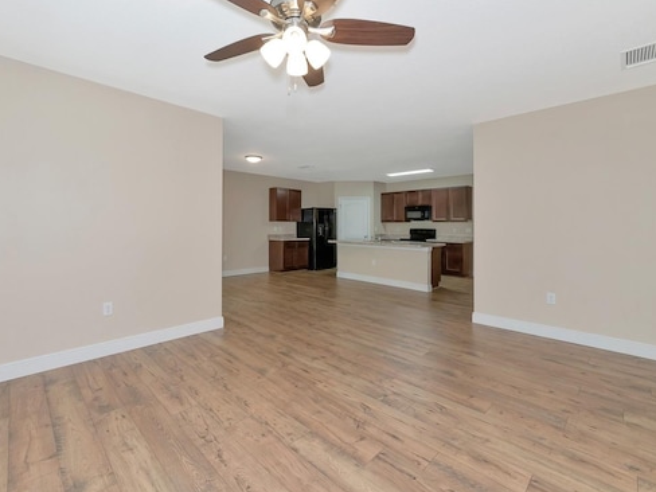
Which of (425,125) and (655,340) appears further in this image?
(425,125)

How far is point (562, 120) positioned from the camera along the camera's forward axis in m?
3.26

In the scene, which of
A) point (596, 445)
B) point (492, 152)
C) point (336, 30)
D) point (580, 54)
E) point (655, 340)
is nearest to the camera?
point (336, 30)

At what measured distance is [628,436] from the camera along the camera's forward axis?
1.92 meters

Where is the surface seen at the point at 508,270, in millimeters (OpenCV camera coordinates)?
(1998, 259, 3687)

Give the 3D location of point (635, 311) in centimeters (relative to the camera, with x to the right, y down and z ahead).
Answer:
(274, 57, 306)

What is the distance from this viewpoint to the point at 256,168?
265 inches

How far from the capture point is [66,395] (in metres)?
2.08

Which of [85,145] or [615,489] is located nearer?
[615,489]

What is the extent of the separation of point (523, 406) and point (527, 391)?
23 cm

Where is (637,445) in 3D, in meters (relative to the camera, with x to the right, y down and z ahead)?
(1.63, 1.05, 1.84)

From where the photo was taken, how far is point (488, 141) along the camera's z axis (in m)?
3.72

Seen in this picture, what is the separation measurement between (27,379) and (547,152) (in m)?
5.04

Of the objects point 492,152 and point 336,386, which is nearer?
point 336,386

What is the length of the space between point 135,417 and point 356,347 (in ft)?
6.18

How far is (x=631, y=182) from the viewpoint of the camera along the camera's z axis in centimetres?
300

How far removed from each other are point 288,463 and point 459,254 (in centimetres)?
672

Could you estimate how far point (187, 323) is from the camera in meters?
3.26

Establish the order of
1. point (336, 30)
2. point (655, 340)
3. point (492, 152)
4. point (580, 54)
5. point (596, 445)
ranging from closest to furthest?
1. point (336, 30)
2. point (596, 445)
3. point (580, 54)
4. point (655, 340)
5. point (492, 152)

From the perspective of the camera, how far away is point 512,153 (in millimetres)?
3568

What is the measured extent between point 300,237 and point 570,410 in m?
6.66

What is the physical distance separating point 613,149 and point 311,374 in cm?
339

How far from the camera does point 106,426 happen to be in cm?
179
